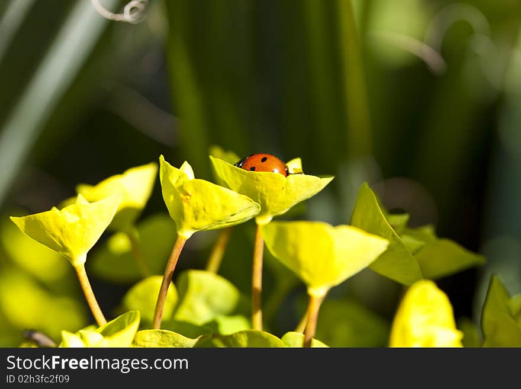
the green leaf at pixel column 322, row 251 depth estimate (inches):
4.1
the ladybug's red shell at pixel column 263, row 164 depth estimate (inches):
4.7
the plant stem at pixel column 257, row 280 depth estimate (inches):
4.8
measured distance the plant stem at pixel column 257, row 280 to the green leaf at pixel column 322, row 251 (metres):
0.021
